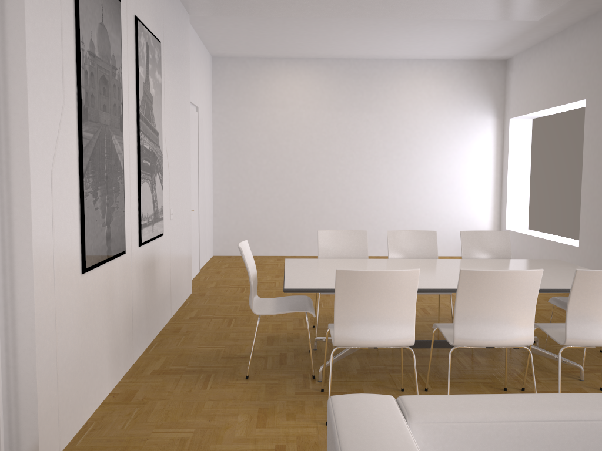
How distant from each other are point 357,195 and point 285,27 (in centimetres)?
330

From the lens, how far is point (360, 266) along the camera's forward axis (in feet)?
13.6

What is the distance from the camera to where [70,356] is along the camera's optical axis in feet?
9.28

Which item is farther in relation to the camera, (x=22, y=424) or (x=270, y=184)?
(x=270, y=184)

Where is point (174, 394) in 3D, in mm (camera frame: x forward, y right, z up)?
(3428, -829, -1187)

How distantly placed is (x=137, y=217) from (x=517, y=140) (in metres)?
7.25

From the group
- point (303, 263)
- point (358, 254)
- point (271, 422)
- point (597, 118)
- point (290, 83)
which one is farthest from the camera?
point (290, 83)

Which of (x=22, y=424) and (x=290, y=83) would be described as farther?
(x=290, y=83)

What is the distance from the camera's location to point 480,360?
13.4ft

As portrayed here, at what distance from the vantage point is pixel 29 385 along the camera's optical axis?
2.45 metres

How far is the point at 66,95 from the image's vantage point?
9.04 feet

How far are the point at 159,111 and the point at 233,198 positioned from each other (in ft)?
15.3

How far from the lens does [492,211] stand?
941cm

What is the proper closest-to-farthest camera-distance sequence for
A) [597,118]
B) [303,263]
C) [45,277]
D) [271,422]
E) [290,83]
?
[45,277] → [271,422] → [303,263] → [597,118] → [290,83]

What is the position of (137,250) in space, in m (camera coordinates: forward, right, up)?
(4.08, -1.28, -0.28)

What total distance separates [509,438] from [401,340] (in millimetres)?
1738

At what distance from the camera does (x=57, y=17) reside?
2.64 metres

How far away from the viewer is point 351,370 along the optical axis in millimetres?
3871

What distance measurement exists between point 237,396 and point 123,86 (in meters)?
2.29

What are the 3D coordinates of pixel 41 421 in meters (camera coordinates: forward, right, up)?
(2.49, -1.24, -0.99)

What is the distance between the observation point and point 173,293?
5.34 meters

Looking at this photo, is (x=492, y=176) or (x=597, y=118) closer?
(x=597, y=118)

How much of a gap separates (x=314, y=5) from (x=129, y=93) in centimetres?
277
